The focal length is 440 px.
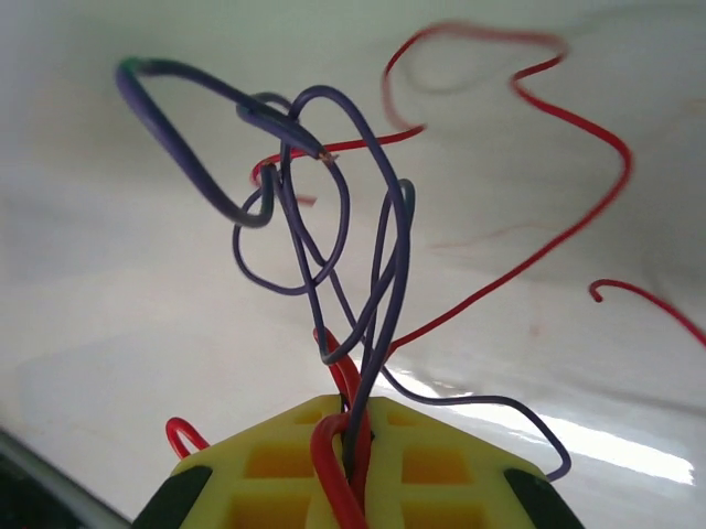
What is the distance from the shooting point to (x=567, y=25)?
0.12 metres

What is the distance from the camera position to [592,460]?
138 mm

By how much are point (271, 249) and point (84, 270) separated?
162 millimetres

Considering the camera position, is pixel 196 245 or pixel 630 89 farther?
pixel 196 245

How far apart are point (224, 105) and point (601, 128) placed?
0.15 meters

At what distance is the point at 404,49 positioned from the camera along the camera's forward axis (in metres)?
0.15

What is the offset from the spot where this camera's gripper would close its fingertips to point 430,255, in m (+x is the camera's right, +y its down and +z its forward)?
(0.027, -0.037, 0.062)

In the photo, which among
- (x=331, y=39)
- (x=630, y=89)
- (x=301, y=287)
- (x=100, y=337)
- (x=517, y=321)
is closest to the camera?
(x=630, y=89)

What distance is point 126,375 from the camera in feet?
0.89

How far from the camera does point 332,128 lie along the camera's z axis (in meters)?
0.17

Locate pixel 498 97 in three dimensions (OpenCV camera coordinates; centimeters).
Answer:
(4.7, -5.3, 13.7)

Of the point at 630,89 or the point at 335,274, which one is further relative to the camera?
the point at 335,274

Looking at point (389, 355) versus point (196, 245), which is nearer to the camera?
point (389, 355)

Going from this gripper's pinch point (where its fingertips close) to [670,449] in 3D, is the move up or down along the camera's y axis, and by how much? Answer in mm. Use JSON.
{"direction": "down", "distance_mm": 21}

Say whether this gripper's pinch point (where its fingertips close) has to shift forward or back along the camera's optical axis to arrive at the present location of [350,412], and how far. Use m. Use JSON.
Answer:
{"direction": "back", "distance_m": 0.020}

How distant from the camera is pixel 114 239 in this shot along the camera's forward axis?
258 mm

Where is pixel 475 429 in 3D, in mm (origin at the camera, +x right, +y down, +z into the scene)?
(46, 60, 157)

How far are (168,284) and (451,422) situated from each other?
0.16 metres

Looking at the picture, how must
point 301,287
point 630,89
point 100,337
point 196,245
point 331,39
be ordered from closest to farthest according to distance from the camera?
point 630,89
point 331,39
point 301,287
point 196,245
point 100,337

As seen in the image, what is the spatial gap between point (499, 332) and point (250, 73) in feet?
0.48

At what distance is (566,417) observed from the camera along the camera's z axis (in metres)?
0.14

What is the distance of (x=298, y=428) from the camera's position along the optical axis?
7.5cm

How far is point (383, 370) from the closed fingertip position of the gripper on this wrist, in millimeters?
80

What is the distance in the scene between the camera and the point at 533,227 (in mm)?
137

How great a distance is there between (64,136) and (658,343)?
32.3 cm

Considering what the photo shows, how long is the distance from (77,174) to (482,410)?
0.27 m

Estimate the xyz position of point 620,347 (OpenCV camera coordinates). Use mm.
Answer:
(81, 25, 130)
